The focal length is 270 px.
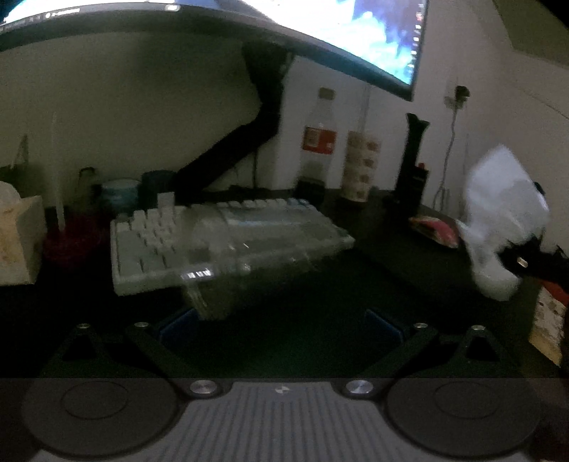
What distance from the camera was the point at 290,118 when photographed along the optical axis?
0.550 m

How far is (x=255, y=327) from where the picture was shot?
0.693ft

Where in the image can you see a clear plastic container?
(231, 274)

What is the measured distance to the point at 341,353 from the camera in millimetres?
198

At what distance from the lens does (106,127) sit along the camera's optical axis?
1.182 feet

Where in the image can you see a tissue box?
[18, 242]

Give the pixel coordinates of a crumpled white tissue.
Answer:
[498,220]

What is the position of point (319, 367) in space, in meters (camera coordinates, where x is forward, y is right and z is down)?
(0.181, 0.027, 0.090)

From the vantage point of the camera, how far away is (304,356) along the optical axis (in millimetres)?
190

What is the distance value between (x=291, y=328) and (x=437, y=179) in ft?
3.559

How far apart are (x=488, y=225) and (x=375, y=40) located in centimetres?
31.7

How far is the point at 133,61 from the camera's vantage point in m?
0.329

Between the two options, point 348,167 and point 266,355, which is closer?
point 266,355

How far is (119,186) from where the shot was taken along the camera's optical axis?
329 mm

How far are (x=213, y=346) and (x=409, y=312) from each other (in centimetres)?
20.0

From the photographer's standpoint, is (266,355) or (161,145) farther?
(161,145)

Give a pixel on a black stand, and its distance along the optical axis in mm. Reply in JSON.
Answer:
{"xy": [411, 165], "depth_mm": 643}

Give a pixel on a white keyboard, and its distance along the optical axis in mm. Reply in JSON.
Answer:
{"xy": [149, 242], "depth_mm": 257}

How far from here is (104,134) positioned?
1.195 feet

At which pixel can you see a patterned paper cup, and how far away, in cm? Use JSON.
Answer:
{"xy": [361, 167], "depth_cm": 54.6}

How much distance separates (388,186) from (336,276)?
65.8 cm

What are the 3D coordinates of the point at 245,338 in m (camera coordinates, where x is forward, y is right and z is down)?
(0.198, -0.029, 0.073)

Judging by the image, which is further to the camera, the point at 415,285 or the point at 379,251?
the point at 379,251
